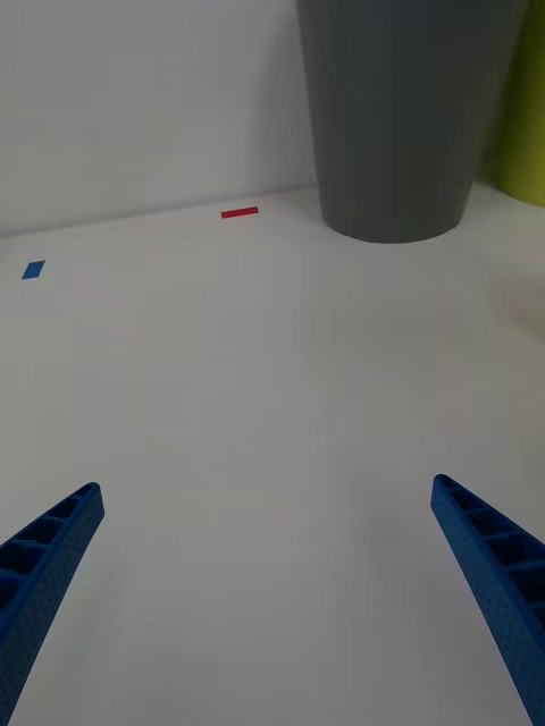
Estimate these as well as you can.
How much deeper does the point at (334, 19) sit in the image than the point at (510, 414)?
[A] 0.028 meters
[B] 0.059 meters
B

Let me know the depth of the point at (204, 326).
[A] 0.784 meters
[B] 0.388 meters
B

How far would I have to move to get from the point at (510, 414) to the point at (44, 372) in a straight line?
[A] 0.744 meters
[B] 0.348 meters
B

The point at (132, 554): less than 0.3 meters from camera?
[A] No
[B] Yes
B

Which object, the point at (190, 440) or the point at (44, 372), has more distance to the camera?
[A] the point at (44, 372)
[B] the point at (190, 440)
A

